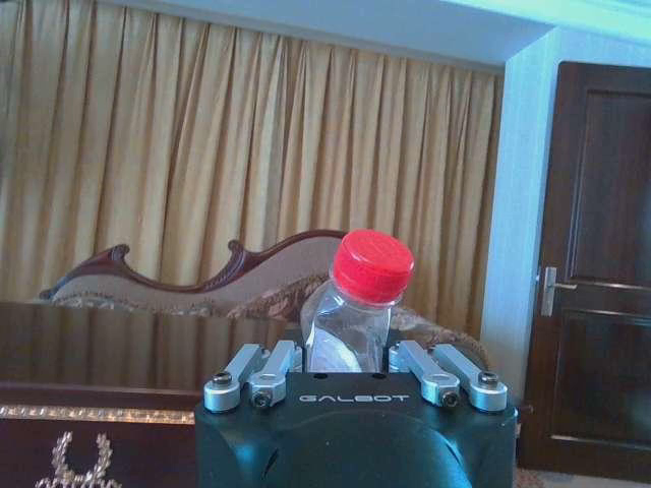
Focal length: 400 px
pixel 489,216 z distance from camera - 290 centimeters
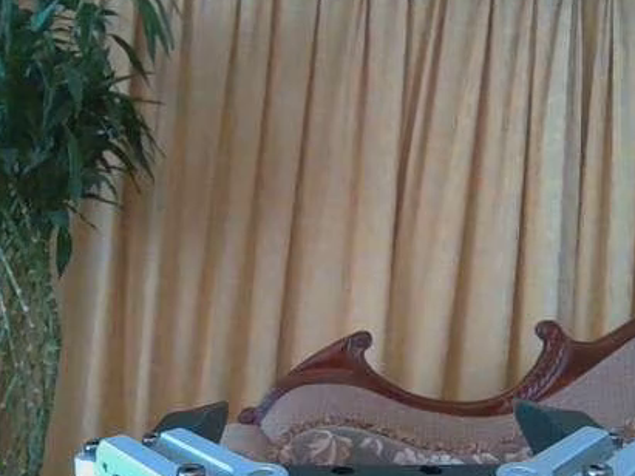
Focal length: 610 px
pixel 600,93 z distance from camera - 237 centimeters
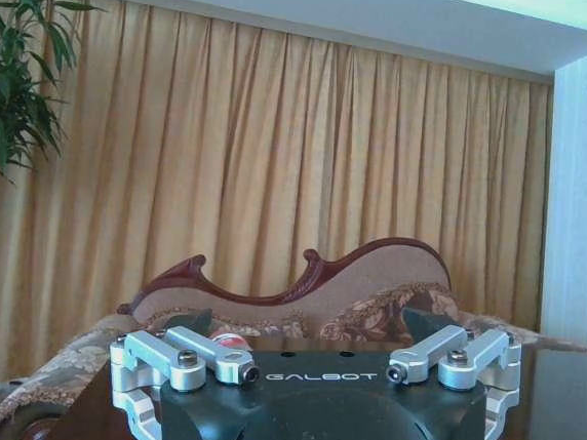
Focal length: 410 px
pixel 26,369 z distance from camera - 221 centimeters
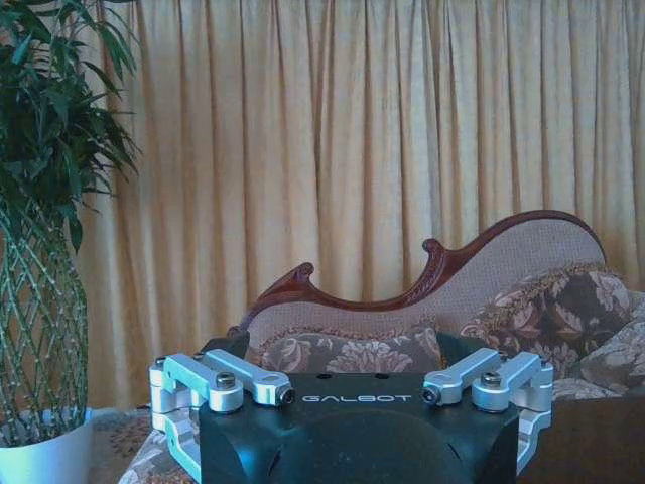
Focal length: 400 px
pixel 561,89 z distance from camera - 230 centimeters
